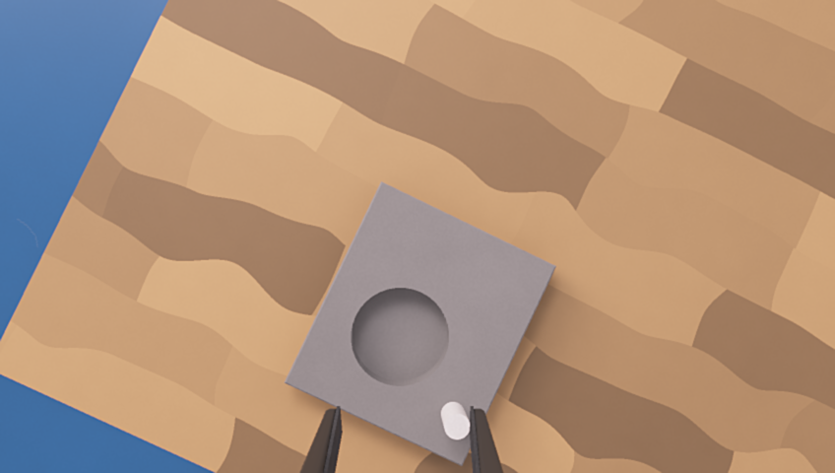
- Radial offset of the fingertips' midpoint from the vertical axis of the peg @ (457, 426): 2 cm
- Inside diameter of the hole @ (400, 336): 3 cm
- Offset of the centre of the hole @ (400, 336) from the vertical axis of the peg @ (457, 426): 3 cm
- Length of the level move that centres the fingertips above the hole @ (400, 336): 1 cm
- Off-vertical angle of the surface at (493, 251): 90 degrees
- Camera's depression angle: 88 degrees
